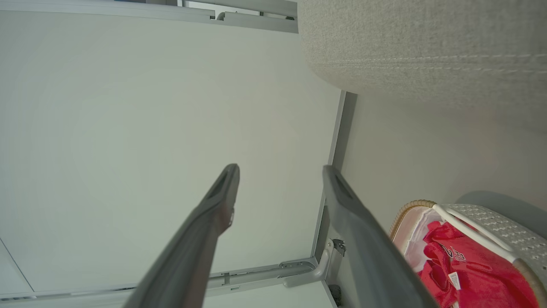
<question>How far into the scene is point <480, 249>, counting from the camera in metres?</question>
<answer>0.312 m.</answer>
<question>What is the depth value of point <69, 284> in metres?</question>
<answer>0.833 m.</answer>
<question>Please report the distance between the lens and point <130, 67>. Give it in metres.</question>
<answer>0.575 m.</answer>
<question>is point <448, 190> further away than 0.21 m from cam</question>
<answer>Yes.</answer>
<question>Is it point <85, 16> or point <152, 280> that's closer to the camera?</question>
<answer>Point <152, 280>.</answer>
